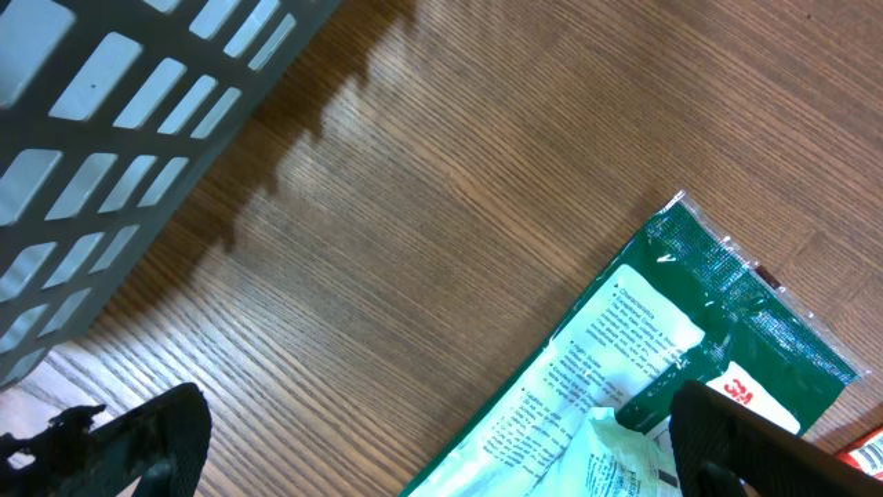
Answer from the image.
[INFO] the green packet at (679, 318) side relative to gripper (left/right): Right.
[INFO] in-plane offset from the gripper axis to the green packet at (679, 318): Right 11.7 centimetres, down 5.6 centimetres.
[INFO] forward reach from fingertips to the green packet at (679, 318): 11.3 centimetres.
